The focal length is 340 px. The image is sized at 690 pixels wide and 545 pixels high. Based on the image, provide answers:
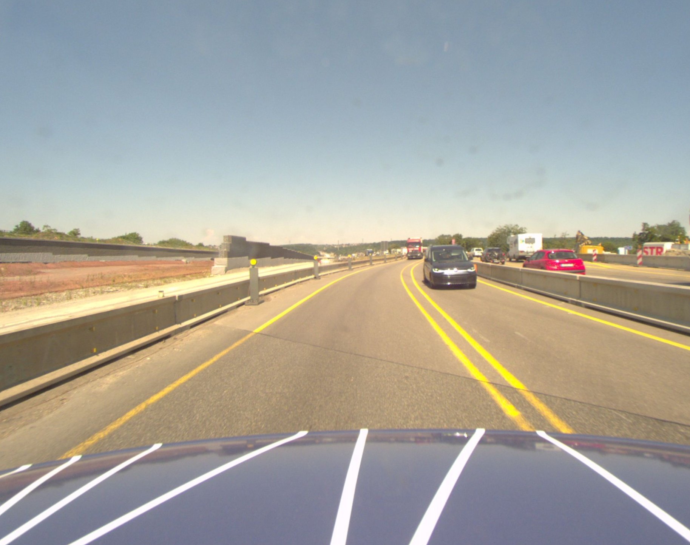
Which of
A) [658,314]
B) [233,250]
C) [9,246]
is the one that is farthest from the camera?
[9,246]

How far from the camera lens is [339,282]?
1998 cm

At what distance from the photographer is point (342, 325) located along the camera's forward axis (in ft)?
26.9

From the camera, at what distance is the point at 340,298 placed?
13.0m

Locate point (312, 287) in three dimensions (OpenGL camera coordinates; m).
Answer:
(-1.57, -0.72, -17.59)

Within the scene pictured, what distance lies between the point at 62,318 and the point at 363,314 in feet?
31.8

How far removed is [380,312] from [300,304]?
3.20 meters

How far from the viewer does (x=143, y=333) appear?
20.9ft

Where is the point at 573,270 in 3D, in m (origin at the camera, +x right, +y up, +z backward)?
(9.62, 0.07, -13.85)

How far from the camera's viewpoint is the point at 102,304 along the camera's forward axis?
14.2 meters

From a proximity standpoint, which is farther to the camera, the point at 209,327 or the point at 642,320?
the point at 209,327

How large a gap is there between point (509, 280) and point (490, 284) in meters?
2.23

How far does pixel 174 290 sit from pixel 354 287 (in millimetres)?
10664

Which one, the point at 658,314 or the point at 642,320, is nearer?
the point at 658,314

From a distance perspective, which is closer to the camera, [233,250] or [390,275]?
[390,275]

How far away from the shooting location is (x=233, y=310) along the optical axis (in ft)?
34.2

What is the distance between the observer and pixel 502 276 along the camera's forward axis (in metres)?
14.8

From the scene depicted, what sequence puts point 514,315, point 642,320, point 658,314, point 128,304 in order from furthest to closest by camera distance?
point 128,304 → point 514,315 → point 642,320 → point 658,314

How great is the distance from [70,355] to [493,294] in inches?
480

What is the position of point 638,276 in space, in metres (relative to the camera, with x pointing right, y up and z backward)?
(15.93, -0.19, -17.68)

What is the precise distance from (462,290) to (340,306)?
582cm

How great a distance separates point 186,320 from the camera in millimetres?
7874

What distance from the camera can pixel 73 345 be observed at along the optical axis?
193 inches
